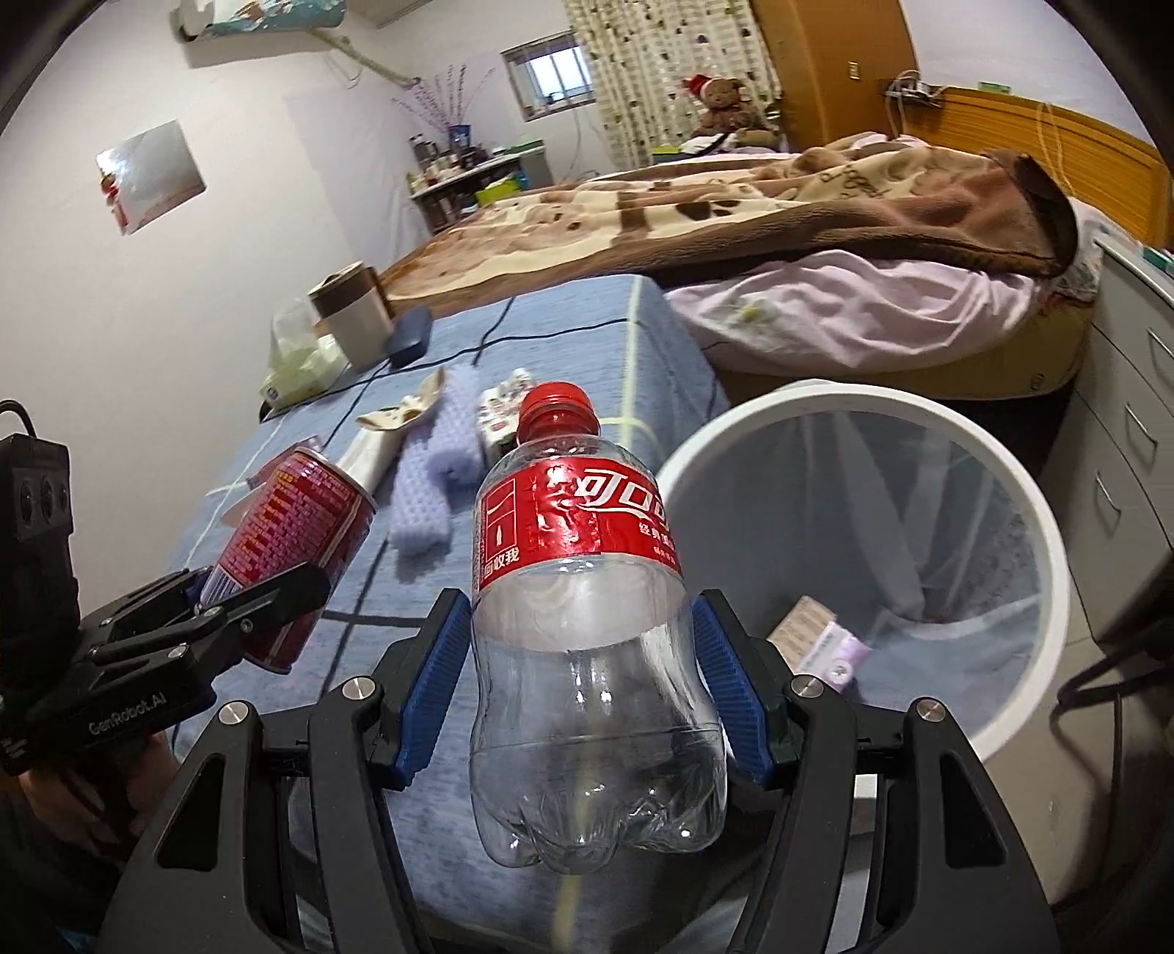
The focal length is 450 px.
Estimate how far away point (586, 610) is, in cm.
9.9
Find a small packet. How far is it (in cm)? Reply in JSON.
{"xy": [808, 637], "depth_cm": 26.8}
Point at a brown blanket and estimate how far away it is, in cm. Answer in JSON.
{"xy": [682, 223], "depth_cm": 80.8}
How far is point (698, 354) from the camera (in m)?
0.544
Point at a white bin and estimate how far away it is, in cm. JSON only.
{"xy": [870, 501], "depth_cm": 28.3}
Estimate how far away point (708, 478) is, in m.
0.265
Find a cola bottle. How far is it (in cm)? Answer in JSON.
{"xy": [596, 750], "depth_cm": 8.4}
